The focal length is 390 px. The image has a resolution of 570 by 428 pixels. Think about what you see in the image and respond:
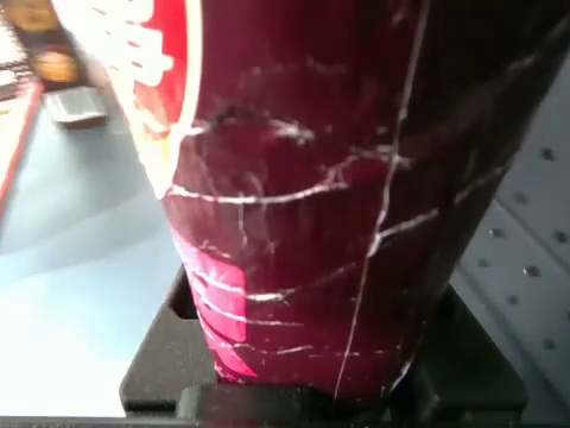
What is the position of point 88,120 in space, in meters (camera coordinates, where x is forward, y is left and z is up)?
(0.344, 0.176, 0.083)

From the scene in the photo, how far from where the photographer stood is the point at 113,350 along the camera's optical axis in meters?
0.21

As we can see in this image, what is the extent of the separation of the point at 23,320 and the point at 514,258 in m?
0.27

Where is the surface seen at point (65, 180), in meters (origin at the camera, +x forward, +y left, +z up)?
(0.302, 0.173, 0.027)

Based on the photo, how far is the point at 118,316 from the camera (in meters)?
0.22

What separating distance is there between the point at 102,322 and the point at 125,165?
0.462ft

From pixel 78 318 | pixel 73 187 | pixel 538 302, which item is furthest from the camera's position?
pixel 73 187

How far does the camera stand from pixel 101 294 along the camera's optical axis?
0.23m

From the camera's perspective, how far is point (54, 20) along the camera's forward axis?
0.29 meters

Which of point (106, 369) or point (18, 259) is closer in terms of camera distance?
point (106, 369)

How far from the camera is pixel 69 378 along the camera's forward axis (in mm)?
199

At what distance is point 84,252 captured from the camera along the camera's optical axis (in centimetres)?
25.5

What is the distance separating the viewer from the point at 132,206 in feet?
0.93

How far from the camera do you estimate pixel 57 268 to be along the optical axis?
0.806 ft

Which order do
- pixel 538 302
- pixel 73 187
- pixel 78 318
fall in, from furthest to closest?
pixel 73 187
pixel 78 318
pixel 538 302

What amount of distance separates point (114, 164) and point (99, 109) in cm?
6.6

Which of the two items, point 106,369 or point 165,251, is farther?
point 165,251

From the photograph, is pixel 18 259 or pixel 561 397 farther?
pixel 18 259

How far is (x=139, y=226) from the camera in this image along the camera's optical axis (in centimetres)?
27.1

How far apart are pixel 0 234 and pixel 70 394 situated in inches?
5.40

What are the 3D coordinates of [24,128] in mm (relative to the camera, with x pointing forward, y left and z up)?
(351, 240, 78)

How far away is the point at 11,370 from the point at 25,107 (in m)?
0.28

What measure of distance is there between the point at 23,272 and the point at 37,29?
0.603ft
